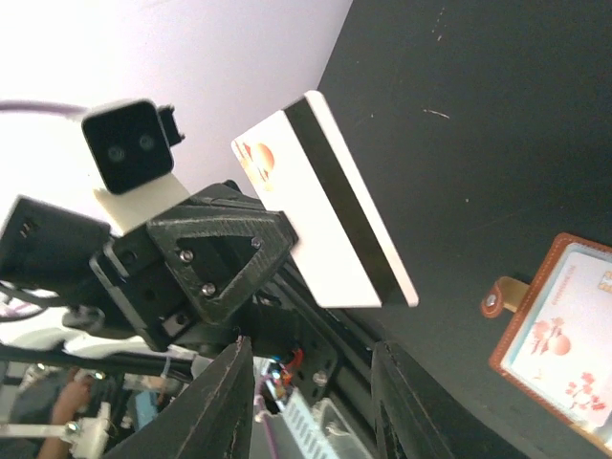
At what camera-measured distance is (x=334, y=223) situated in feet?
0.471

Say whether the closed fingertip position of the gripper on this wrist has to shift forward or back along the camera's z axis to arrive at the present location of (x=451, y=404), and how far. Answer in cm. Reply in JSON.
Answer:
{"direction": "back", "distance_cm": 3.3}

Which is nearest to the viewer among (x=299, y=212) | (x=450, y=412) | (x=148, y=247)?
(x=450, y=412)

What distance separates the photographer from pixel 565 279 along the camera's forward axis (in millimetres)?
233

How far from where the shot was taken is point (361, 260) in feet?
0.469

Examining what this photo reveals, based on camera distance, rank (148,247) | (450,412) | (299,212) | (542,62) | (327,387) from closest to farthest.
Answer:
1. (450,412)
2. (299,212)
3. (148,247)
4. (542,62)
5. (327,387)

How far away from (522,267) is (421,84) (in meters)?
0.249

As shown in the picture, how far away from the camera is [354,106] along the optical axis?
53.6 cm

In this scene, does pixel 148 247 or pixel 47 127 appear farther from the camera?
pixel 47 127

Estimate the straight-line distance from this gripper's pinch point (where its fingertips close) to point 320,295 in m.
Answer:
0.073

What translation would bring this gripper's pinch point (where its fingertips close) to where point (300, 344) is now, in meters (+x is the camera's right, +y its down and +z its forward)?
(-0.004, 0.103, 0.352)

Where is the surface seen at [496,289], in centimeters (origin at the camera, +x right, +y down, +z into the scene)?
(13.5, 4.1, 25.9)

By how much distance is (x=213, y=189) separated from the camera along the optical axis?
0.210 metres

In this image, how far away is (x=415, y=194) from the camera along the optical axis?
0.379 meters

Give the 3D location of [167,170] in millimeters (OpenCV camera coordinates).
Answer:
(-78, -35, 217)

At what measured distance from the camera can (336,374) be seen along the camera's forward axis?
392 millimetres

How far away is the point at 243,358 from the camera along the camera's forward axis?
87 mm

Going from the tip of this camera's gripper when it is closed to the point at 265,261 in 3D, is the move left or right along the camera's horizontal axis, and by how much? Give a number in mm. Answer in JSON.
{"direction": "left", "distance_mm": 20}

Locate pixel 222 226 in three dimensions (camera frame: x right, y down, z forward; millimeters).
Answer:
(-37, -2, 174)

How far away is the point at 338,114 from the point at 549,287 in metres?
0.405

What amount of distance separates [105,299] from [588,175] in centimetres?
35.1

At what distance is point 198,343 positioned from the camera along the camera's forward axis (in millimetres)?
376

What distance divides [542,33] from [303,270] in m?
0.304

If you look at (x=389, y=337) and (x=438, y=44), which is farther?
(x=438, y=44)

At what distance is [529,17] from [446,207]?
0.179 m

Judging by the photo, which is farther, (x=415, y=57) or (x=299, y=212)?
(x=415, y=57)

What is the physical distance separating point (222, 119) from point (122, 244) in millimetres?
536
